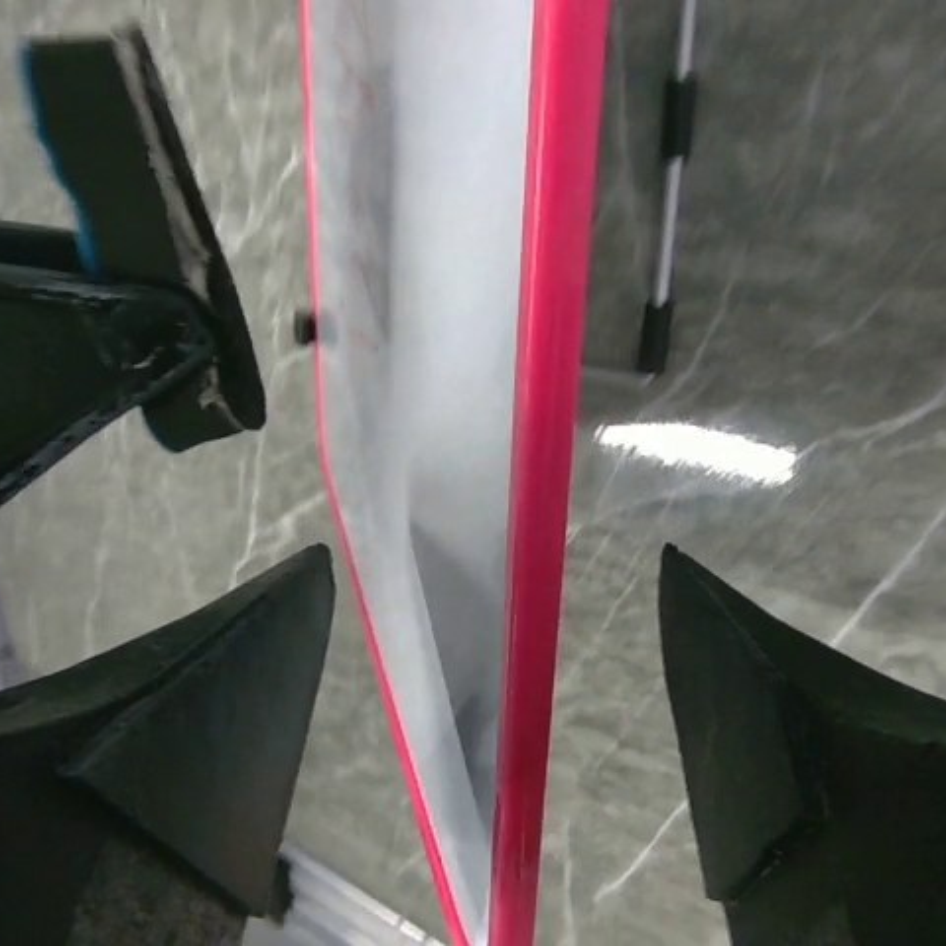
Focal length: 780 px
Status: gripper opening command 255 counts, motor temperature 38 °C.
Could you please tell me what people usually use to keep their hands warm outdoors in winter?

People usually wear gloves or mittens to keep their hands warm.

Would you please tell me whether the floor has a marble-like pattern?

Yes, it does.

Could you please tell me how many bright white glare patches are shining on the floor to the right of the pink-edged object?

There is one bright white glare patch there.

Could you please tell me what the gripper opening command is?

The gripper opening command is 255 counts.

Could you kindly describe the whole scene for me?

A white object with bright pink-red edges runs down the middle of the view, between two dark gripper fingers. Behind it is a shiny grey surface with pale, marble-like veins. A thin metallic rod with black sections is at the upper right, and another dark part reaches in from the left.

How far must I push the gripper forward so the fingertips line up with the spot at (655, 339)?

140 mm

